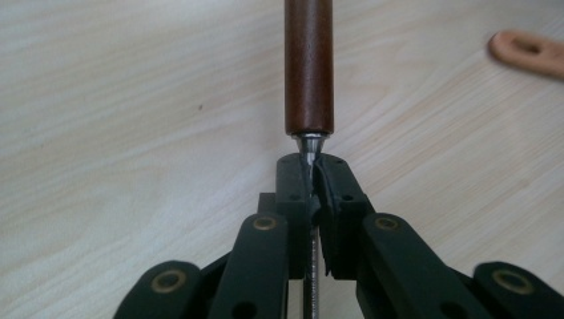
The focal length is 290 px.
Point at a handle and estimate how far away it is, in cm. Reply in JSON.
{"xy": [303, 71], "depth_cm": 9.5}
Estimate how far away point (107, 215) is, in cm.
13.3
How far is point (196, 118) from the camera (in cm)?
15.3
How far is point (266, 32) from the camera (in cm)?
17.5
